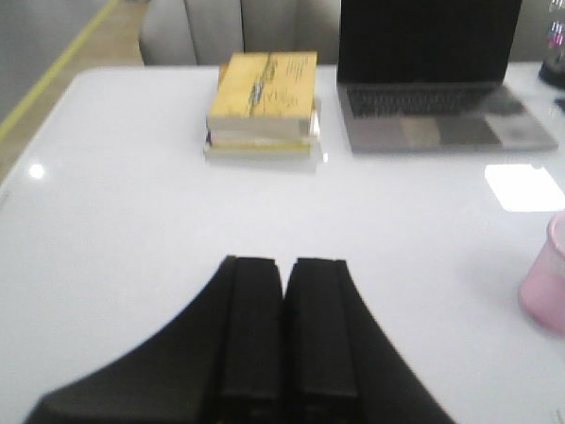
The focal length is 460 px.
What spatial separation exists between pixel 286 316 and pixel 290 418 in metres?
0.025

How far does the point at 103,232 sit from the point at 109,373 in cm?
52.7

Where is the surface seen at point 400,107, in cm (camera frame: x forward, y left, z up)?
(76.4, -19.6, 17.4)

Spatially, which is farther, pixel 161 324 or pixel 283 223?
pixel 283 223

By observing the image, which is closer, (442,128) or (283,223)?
(283,223)

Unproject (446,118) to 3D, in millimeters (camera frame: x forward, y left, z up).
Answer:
(733, -262, 149)

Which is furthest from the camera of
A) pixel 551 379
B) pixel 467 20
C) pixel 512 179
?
pixel 467 20

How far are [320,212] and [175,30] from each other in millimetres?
722

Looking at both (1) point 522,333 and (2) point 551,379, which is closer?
(2) point 551,379

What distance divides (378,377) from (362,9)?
78.7 centimetres

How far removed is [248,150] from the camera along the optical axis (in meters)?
0.667

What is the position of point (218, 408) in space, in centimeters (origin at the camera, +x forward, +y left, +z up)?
(7.3, 1.0, -3.0)

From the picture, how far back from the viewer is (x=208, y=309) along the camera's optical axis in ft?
0.305

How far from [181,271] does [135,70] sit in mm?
538

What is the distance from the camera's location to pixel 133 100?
2.626 ft

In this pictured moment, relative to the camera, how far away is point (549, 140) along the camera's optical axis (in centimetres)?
68.8

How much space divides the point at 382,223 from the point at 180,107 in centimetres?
41.2

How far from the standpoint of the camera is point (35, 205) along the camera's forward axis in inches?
23.60

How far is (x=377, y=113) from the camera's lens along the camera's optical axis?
2.461 ft

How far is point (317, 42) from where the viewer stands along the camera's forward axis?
1096mm

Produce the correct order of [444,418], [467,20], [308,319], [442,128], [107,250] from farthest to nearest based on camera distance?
[467,20], [442,128], [107,250], [308,319], [444,418]

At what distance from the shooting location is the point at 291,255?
0.531 meters

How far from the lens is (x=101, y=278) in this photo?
51.1 centimetres
